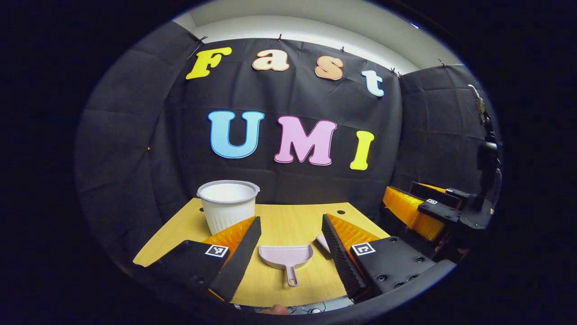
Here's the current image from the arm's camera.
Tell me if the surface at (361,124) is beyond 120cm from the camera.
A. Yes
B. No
B.
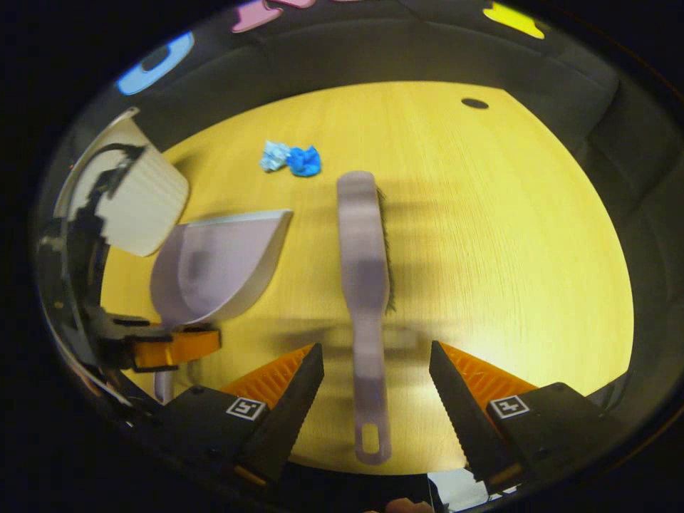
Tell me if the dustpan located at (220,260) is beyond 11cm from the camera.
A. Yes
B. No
A.
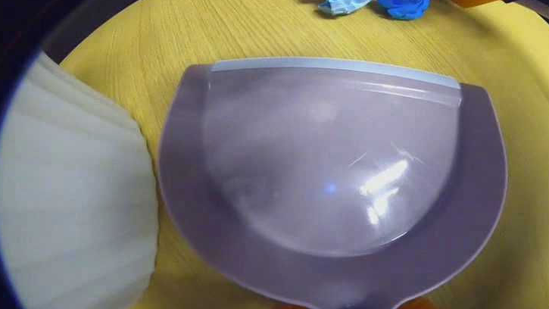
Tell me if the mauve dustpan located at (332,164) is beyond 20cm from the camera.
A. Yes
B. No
B.
